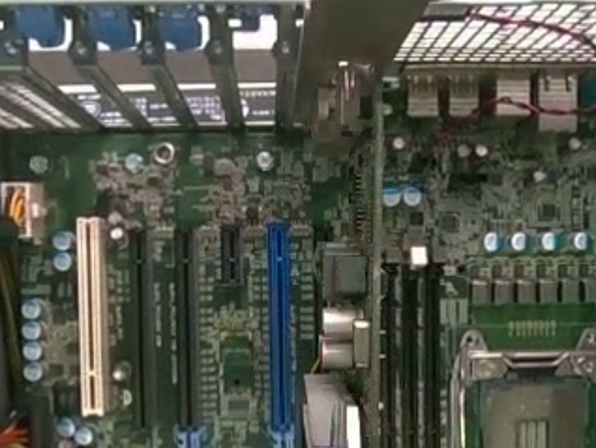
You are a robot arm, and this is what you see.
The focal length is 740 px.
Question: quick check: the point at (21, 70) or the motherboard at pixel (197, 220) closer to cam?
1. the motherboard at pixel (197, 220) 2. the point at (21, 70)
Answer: 2

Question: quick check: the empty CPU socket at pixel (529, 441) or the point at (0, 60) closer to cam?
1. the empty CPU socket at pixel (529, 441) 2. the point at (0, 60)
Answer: 2

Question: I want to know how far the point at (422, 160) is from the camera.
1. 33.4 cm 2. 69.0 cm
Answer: 1

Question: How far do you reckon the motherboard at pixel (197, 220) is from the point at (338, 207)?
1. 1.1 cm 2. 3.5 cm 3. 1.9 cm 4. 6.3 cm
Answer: 4

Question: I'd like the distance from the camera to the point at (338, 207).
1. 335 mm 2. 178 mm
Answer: 1

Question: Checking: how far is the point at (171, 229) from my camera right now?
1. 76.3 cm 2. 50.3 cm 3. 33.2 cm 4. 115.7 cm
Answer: 3

